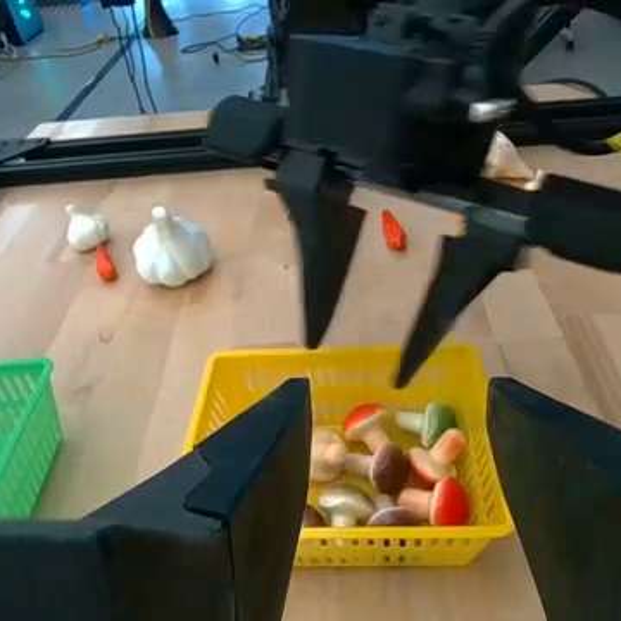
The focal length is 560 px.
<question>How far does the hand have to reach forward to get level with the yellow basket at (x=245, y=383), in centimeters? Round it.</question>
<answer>20 cm</answer>
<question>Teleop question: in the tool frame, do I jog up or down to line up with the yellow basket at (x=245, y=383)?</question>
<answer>down</answer>
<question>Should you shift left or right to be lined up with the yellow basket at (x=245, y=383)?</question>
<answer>left</answer>
